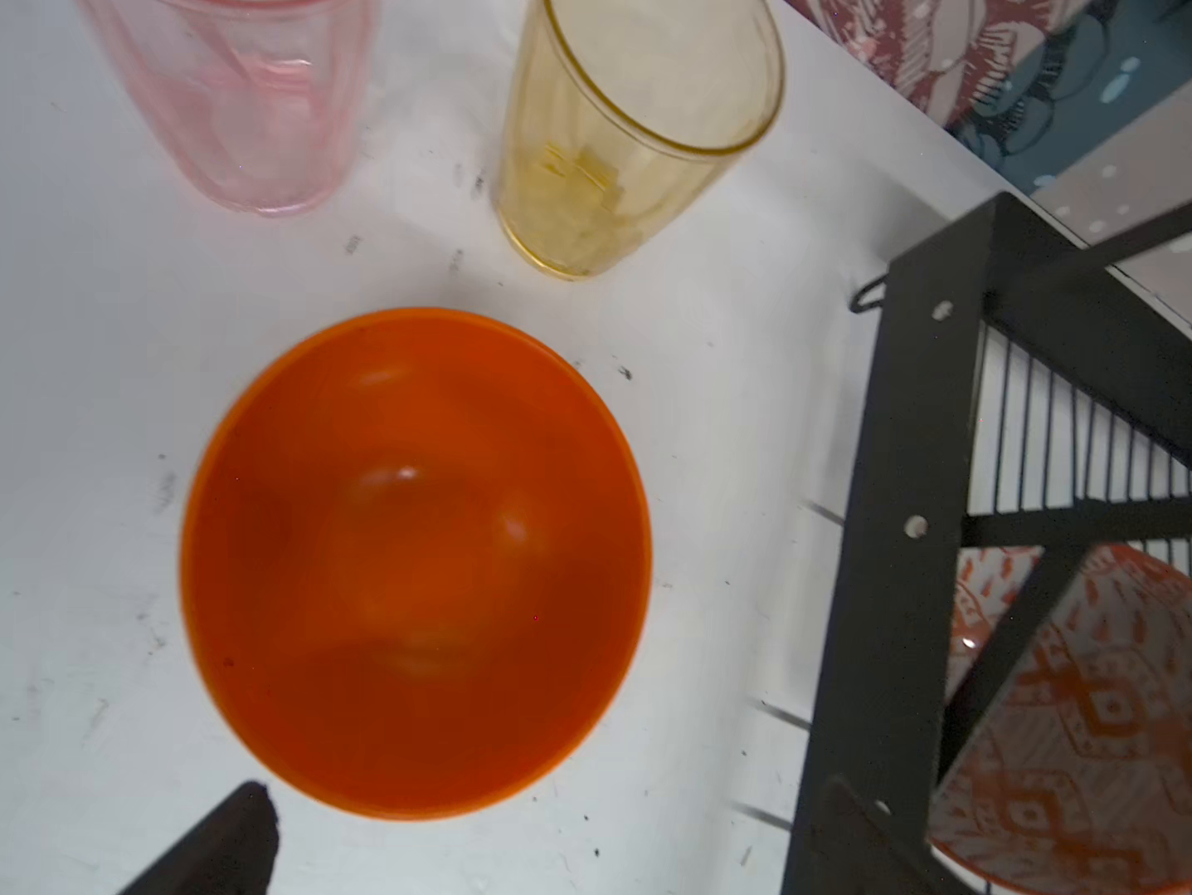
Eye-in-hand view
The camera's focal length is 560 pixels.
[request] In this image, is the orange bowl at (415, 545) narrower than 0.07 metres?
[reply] No
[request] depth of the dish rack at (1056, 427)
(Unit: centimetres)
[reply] 30.7
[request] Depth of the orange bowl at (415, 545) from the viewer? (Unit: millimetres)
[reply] 178
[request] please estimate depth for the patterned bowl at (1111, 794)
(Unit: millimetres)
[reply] 196
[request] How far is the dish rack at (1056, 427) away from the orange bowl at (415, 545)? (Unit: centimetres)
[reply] 35.2
